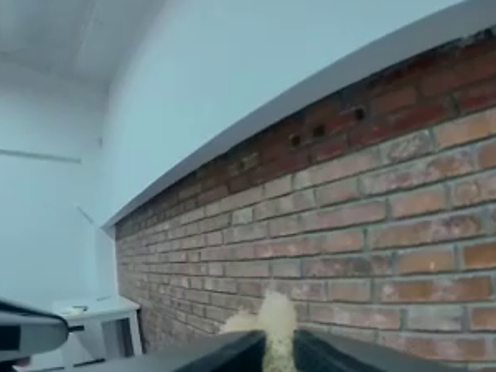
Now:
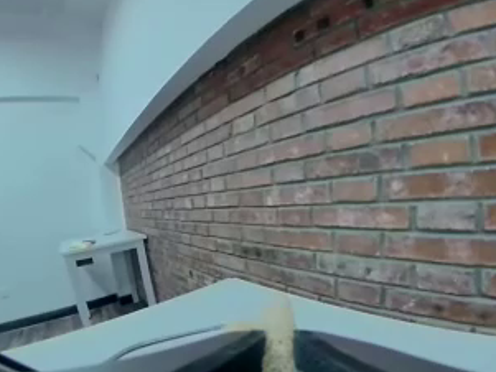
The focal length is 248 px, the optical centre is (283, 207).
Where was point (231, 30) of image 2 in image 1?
[233, 132]
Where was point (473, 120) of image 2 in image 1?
[457, 232]
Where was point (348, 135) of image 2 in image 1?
[342, 240]
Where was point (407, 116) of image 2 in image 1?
[397, 226]
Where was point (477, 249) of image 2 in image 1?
[463, 347]
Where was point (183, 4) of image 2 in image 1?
[188, 96]
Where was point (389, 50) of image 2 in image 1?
[379, 163]
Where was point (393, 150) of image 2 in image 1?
[384, 257]
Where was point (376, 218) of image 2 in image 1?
[369, 318]
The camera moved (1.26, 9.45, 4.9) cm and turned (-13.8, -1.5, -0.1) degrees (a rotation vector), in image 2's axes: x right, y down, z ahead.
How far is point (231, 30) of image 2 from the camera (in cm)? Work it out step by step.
Same point in image 1: (233, 132)
Lens distortion: too large to triangulate
Depth by eye: about 57.1 cm
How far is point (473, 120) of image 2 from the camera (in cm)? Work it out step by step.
Same point in image 1: (457, 232)
Lens distortion: too large to triangulate
Depth by eye: about 34.4 cm
